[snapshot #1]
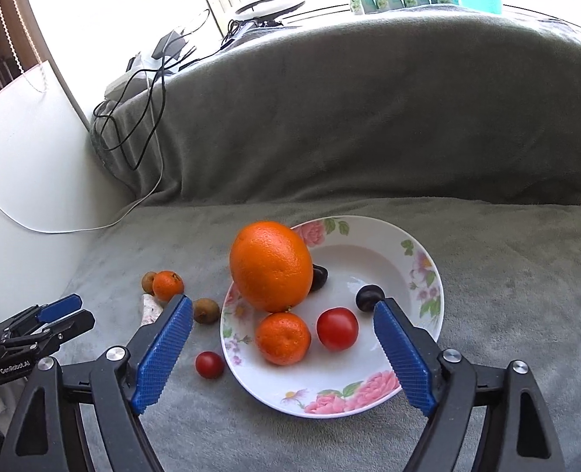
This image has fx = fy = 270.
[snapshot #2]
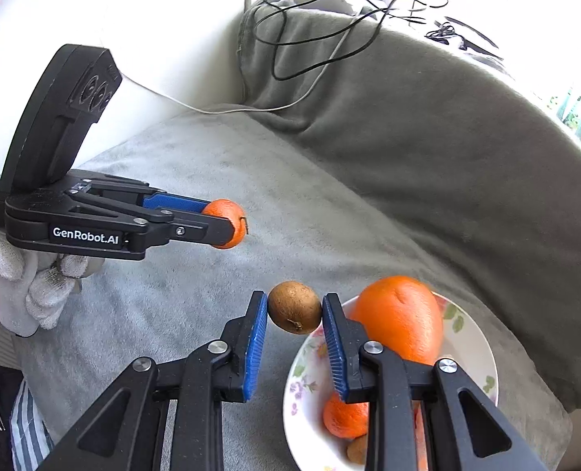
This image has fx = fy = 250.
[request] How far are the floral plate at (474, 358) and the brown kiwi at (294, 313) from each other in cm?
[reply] approximately 17.3 cm
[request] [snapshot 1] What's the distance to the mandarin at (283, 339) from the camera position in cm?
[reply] approximately 18.3 cm
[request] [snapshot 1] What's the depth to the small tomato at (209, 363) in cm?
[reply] approximately 20.4 cm
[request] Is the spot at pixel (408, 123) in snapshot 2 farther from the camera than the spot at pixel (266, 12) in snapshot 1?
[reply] no
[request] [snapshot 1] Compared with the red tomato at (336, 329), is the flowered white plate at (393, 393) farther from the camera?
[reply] no
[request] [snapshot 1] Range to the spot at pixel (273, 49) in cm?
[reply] approximately 22.5 cm
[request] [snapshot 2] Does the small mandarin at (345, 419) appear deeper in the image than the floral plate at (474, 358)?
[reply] no
